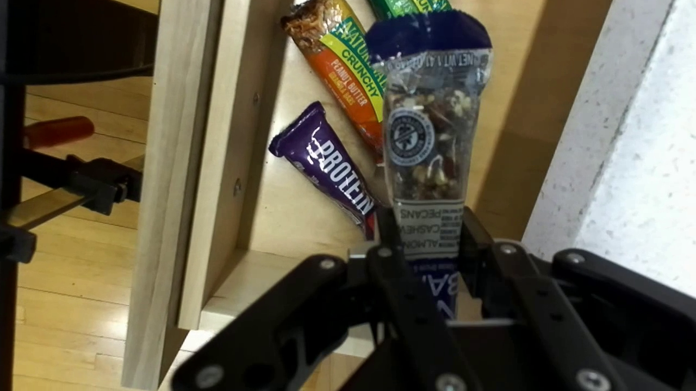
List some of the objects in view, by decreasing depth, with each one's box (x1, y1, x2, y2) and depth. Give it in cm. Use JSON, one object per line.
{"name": "purple protein bar", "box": [269, 102, 375, 240], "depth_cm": 27.8}
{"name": "wooden drawer", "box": [123, 0, 610, 389], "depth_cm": 24.2}

